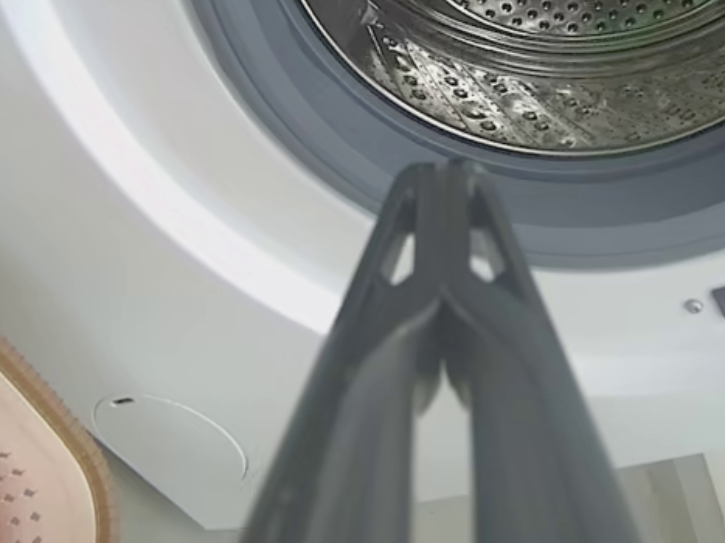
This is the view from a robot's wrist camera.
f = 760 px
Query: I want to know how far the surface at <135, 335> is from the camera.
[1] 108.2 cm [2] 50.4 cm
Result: [2] 50.4 cm
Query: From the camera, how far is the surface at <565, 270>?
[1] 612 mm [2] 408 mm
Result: [2] 408 mm
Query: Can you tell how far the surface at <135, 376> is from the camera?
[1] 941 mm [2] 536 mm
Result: [2] 536 mm
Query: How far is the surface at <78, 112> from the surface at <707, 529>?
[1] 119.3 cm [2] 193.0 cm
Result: [2] 193.0 cm
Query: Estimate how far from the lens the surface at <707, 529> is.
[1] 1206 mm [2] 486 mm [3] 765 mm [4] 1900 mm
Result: [4] 1900 mm
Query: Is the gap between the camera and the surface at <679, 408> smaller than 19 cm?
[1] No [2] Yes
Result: [1] No
